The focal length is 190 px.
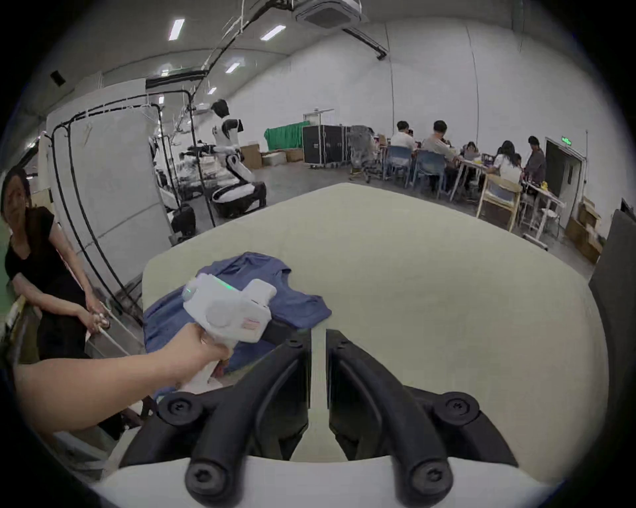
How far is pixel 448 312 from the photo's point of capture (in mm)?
373

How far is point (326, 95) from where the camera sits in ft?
18.187

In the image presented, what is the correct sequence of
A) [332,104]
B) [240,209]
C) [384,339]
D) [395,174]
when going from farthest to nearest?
[332,104] > [395,174] > [240,209] > [384,339]

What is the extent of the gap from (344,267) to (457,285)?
13.48 inches

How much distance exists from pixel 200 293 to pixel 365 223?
69.9 centimetres

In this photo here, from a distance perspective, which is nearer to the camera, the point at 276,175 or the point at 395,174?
the point at 395,174

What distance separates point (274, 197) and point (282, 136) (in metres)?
6.087

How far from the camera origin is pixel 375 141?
3333mm

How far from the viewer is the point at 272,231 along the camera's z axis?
2.520ft

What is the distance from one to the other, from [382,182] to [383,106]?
3.343m

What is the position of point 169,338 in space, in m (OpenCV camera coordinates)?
(-0.358, 0.204, 0.334)

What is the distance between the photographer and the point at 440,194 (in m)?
2.894

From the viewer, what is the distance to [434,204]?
100.9cm

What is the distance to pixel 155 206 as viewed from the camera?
1227 mm

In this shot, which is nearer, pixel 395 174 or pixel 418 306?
pixel 418 306

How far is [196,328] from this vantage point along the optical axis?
234mm

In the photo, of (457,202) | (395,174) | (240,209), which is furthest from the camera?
(395,174)

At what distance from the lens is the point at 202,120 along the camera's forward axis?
20.212ft

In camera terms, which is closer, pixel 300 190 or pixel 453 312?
pixel 453 312

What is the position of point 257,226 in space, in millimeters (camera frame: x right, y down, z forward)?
(-275, -128, 824)

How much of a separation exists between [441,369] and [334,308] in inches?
10.63

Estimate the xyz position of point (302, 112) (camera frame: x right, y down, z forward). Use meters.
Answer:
(-0.679, -6.205, 6.696)

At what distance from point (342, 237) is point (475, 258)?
1.698 ft
